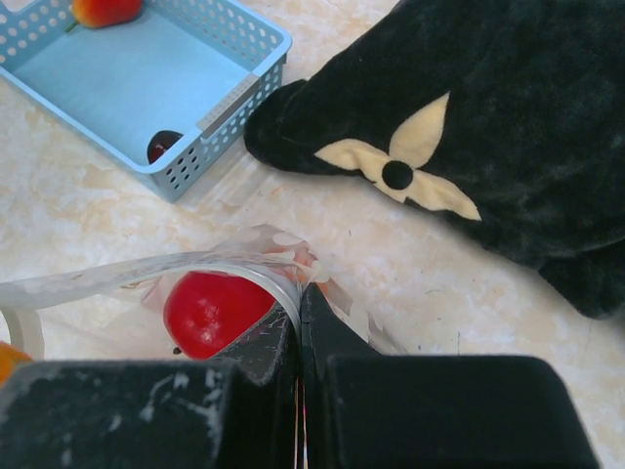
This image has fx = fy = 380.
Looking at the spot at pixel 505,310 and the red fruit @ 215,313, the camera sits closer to the red fruit @ 215,313.
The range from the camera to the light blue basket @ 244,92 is 35.6 centimetres.
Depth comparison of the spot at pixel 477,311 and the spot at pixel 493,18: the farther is the spot at pixel 477,311.
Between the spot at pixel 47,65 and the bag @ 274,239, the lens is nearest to the bag @ 274,239.
